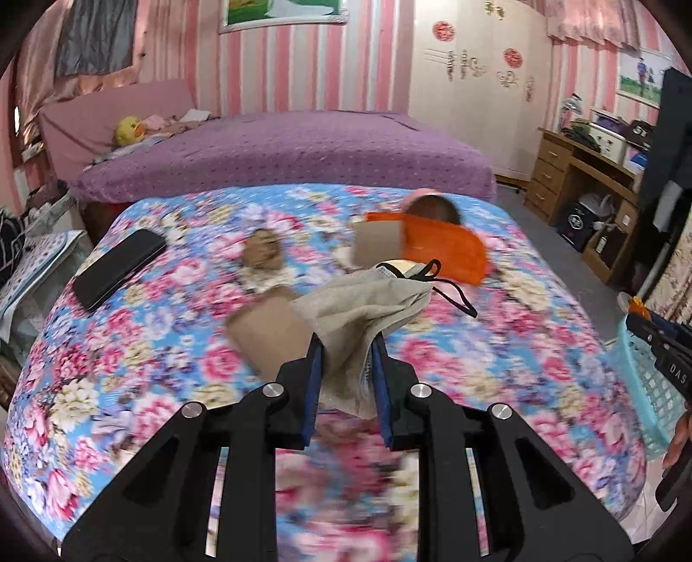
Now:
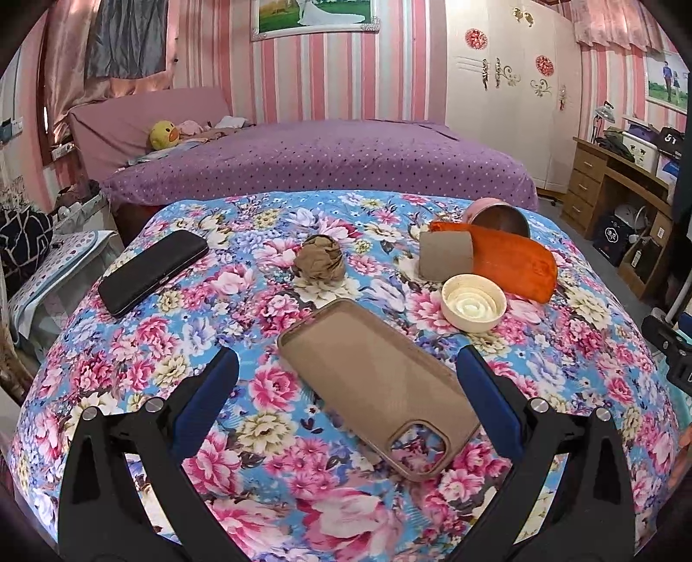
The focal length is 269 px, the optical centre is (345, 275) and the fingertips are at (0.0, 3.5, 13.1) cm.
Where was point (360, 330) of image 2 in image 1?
[294, 312]
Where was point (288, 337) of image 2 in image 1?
[233, 319]
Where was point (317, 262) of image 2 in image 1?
[259, 253]
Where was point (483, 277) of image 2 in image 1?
[416, 262]
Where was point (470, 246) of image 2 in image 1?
[400, 233]
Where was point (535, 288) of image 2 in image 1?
[466, 271]
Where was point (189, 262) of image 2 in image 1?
[151, 257]
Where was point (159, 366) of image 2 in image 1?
[127, 351]
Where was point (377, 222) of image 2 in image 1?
[320, 214]
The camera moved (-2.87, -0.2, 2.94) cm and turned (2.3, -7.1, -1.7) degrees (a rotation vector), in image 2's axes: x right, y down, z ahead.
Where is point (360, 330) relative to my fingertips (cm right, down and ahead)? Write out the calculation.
Match in image 1: (294, 312)
Lens distortion: small
With the camera's turn undone = (294, 312) rotated by (-2.3, 7.1, 1.7) degrees = (326, 321)
Shift in x = 326 - 360 = -34 px
Pixels from centre = 326 - 345 = -19 px
Depth = (focal length · move right - pixels from centre · move ahead) / shift = (269 · (-2.87) - (-19) · 2.94) / (-34) = (-772.03 - (-55.86)) / (-34) = -716.17 / (-34) = 21.1 cm
Right of the camera = (x - centre x) · depth / focal length = (360 - 345) · 21.1 / 269 = 1.2 cm
Down from the camera = (y - centre y) · depth / focal length = (330 - 275) · 21.1 / 269 = 4.3 cm
From the fingertips = (right, down, depth) - fingertips = (1.2, 4.3, 21.1) - (0.0, 3.5, 13.1) = (1.2, 0.8, 8.0) cm
Between the fingers? no
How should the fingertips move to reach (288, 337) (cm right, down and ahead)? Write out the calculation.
Match in image 1: (233, 319)
Lens distortion: too large to triangulate
Depth ≈ 20.1 cm
Right of the camera ≈ -4.4 cm
Down from the camera ≈ 4.8 cm
From the fingertips = (right, down, depth) - fingertips = (-4.4, 4.8, 20.1) - (0.0, 3.5, 13.1) = (-4.4, 1.3, 7.0) cm
Between the fingers? no
